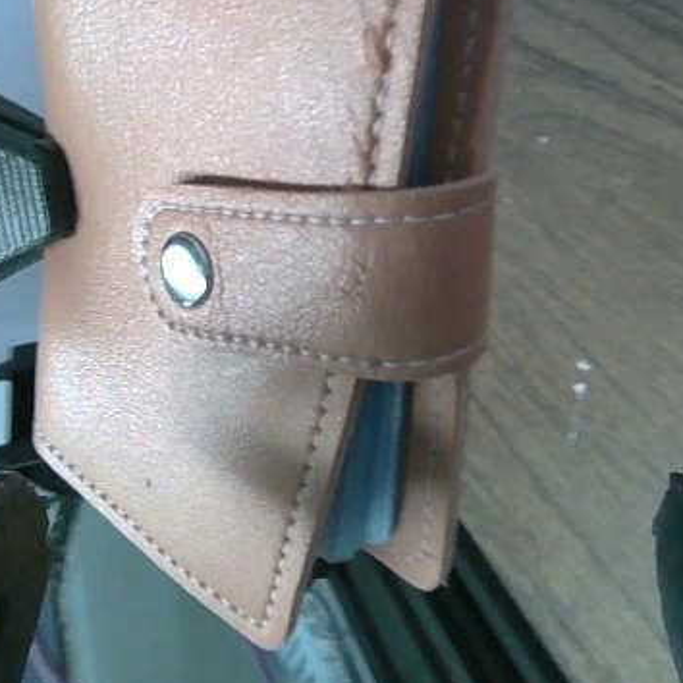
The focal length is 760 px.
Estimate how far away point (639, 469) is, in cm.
24.8
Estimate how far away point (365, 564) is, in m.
0.371
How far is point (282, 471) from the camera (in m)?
0.097
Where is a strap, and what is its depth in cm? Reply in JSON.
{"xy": [357, 280], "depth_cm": 8.1}
